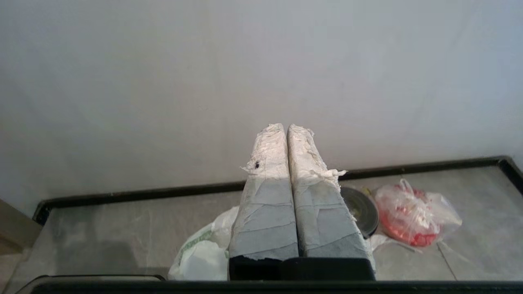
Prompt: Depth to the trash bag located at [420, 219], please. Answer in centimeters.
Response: That's 73.3 cm.

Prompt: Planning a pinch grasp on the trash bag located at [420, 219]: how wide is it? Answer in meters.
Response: About 0.230 m, judging by the image.

